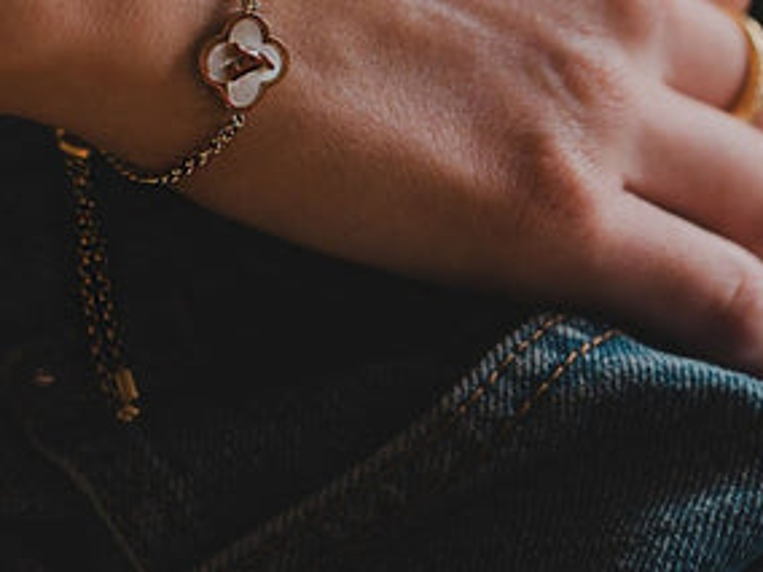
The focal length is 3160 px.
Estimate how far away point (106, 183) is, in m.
0.43
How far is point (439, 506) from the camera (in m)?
0.41
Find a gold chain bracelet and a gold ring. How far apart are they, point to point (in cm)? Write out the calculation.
Gold chain bracelet: pixel (218, 65), depth ≈ 41.2 cm
Gold ring: pixel (756, 73), depth ≈ 46.4 cm
Offset in the image plane ≈ 7.9 cm
Depth offset = 46.4 - 41.2 = 5.2 cm
Total distance = √(offset in the image plane² + depth offset²) = √(7.9² + 5.2²) = 9.5 cm
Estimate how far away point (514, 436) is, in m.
0.41
